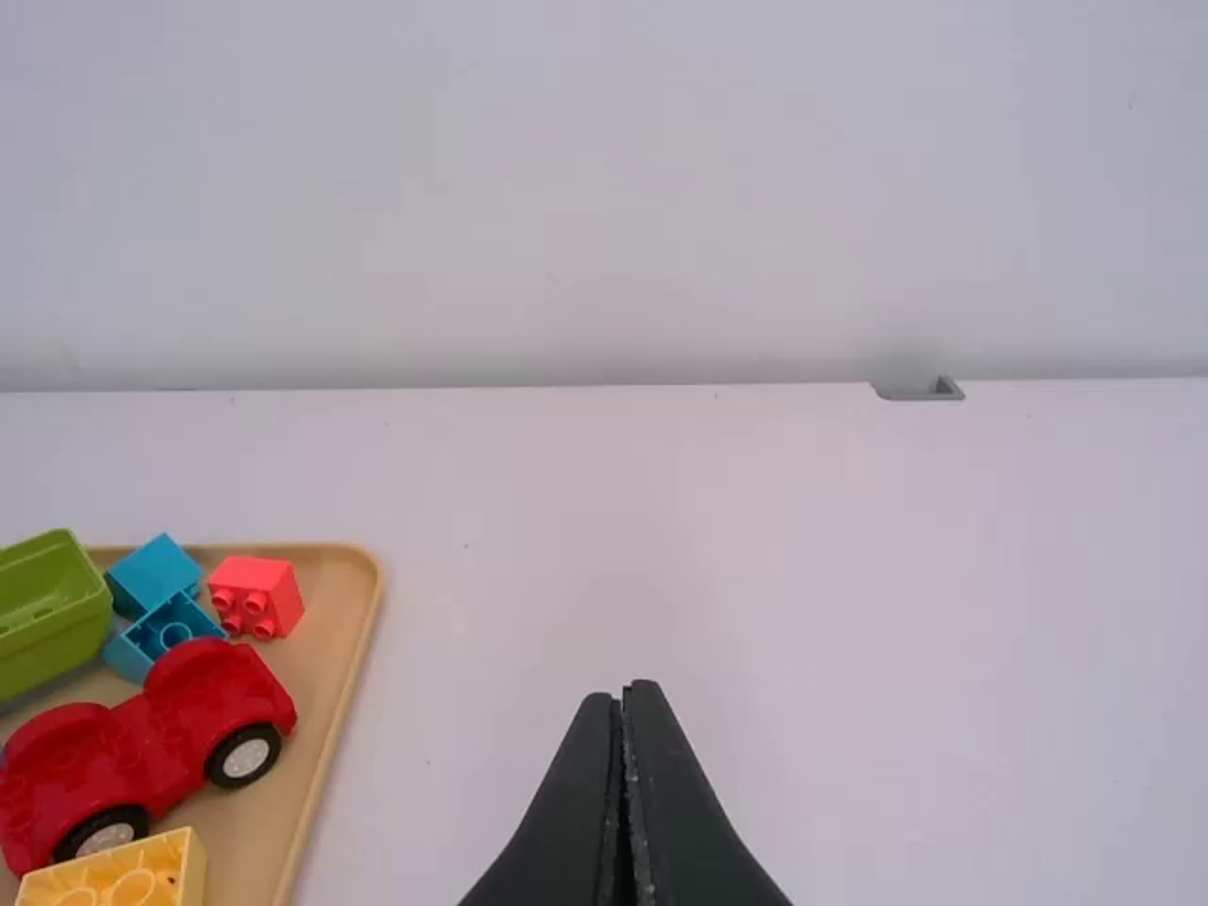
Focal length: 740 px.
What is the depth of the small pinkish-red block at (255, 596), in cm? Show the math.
Physical size ≈ 3.8 cm
Opposite edges: (255, 557), (255, 638)
Size in pixels = 638 − 557 = 81 px
Depth = focal length × physical size / size in pixels = 740 × 3.8 / 81 = 34.7 cm
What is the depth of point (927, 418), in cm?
52.6
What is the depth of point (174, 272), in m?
0.528
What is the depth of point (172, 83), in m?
0.463
